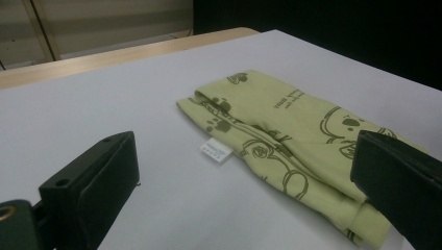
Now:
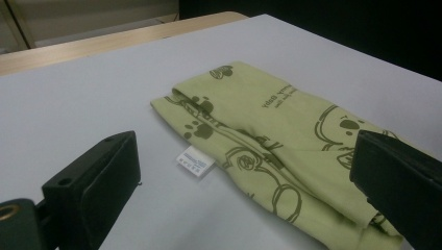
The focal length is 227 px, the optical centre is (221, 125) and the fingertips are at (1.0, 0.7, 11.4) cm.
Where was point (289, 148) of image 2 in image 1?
[297, 141]
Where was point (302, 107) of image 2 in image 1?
[309, 108]
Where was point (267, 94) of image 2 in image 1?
[278, 97]
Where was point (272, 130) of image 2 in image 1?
[282, 126]
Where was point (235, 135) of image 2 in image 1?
[250, 130]
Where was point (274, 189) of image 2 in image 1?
[284, 173]
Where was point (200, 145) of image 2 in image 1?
[220, 137]
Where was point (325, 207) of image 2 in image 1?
[329, 188]
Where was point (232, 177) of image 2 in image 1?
[248, 163]
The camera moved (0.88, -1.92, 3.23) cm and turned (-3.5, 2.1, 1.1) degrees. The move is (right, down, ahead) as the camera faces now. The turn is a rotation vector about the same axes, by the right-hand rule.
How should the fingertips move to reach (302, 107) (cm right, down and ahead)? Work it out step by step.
In image 1: (309, 108)
Lens distortion: small, but the point shifts too little to triangulate reliably
Depth ≈ 22.0 cm
Right of the camera = (x - centre x) · depth / focal length = (302 - 221) · 22.0 / 227 = 7.9 cm
Down from the camera = (y - centre y) · depth / focal length = (107 - 125) · 22.0 / 227 = -1.7 cm
Offset = (right, down, depth) - fingertips = (7.9, -1.7, 22.0) - (1.0, 0.7, 11.4) = (6.9, -2.4, 10.6) cm
Would closing now pinch that exact spot? no
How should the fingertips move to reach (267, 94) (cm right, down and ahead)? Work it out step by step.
In image 1: (278, 97)
Lens distortion: small
Without the rotation = (278, 97) rotated by (3.5, -2.1, -1.1) degrees = (269, 82)
Disparity in y = 82 - 94 = -12 px
Pixels from centre = 82 - 125 = -43 px
Depth = (focal length · move down - pixels from centre · move ahead) / disparity = (227 · (-1.92) - (-43) · 3.23) / (-12) = (-435.84 - (-138.89)) / (-12) = -296.95 / (-12) = 24.7 cm
Right of the camera = (x - centre x) · depth / focal length = (267 - 221) · 24.7 / 227 = 5.0 cm
Down from the camera = (y - centre y) · depth / focal length = (94 - 125) · 24.7 / 227 = -3.4 cm
Offset = (right, down, depth) - fingertips = (5.0, -3.4, 24.7) - (1.0, 0.7, 11.4) = (4.0, -4.1, 13.3) cm
Would closing now pinch that exact spot? no
